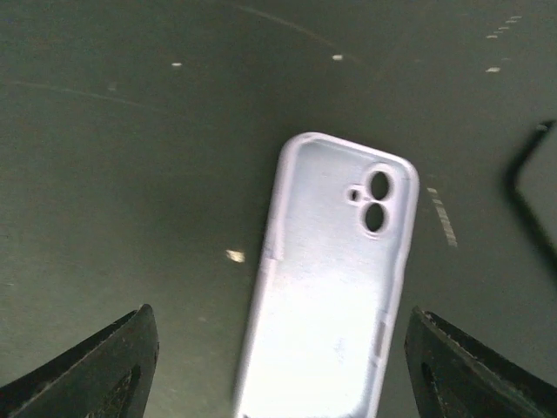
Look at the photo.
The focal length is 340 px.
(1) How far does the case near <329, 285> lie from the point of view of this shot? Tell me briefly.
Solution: 180 mm.
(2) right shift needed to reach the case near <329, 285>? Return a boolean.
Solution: true
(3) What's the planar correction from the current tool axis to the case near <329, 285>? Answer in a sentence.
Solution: The gripper should go 25 mm to the right and 41 mm down.
